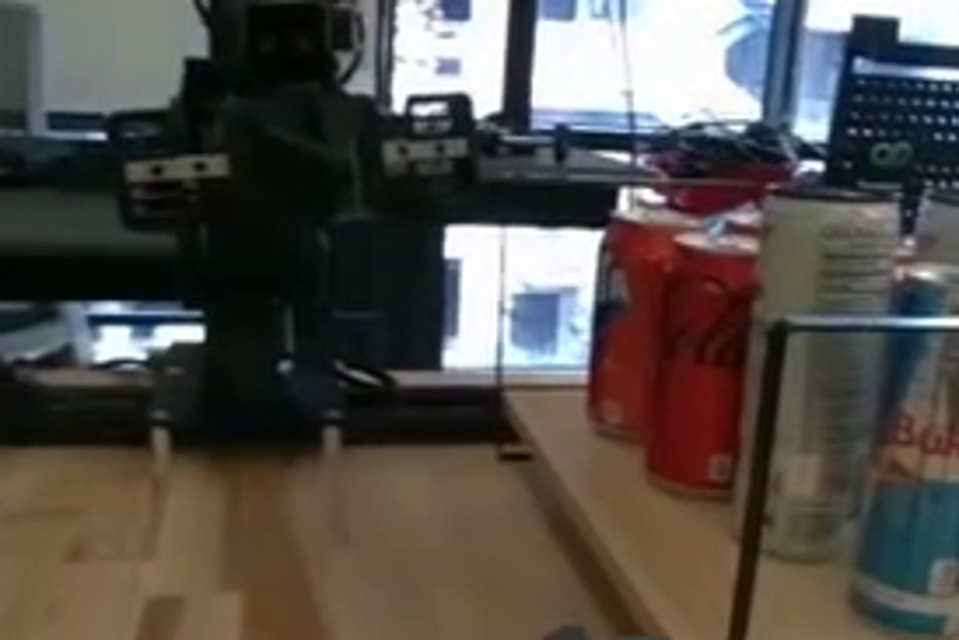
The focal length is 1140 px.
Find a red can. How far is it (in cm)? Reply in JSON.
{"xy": [708, 288], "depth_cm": 55.3}
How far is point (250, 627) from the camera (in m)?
0.512
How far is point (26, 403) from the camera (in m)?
0.716
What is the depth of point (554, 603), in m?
0.553
